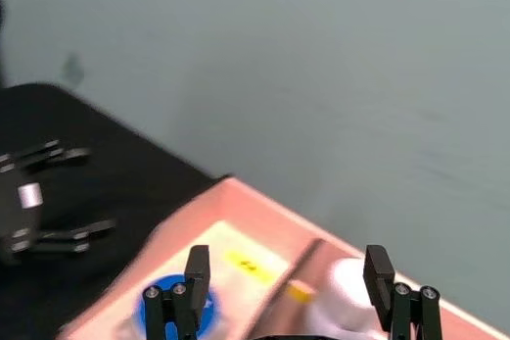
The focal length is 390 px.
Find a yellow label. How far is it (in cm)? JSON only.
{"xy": [247, 265], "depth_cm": 35.8}
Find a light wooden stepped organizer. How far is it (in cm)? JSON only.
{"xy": [257, 240], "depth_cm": 38.2}
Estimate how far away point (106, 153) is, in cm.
59.7
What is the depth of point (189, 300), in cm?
13.3
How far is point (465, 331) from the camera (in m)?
0.29
